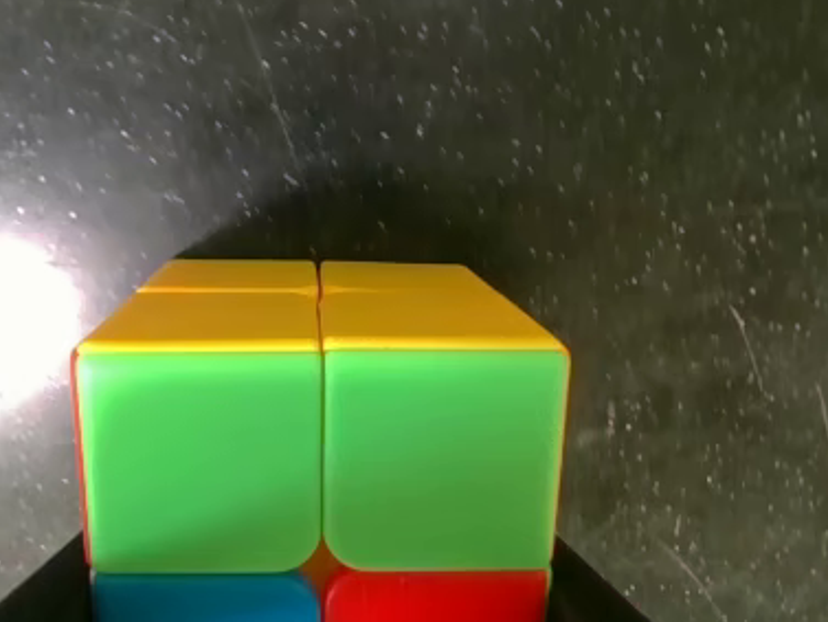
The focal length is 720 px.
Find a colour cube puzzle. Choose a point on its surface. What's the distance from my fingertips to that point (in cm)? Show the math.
Where the fingertips would meet: pixel (323, 540), depth ≈ 9.9 cm
Colour cube puzzle: pixel (321, 401), depth ≈ 7.3 cm
Ahead = object depth - fingertip depth = 7.3 - 9.9 = -2.6 cm
Right of the fingertips ≈ 0.0 cm
Down from the fingertips ≈ -2.2 cm
Total distance = √(ahead² + right² + down²) = √((-2.6)² + 0.0² + (-2.2)²) = 3.4 cm
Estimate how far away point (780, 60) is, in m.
0.115
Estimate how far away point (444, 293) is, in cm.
9.7
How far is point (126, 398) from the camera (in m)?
0.073
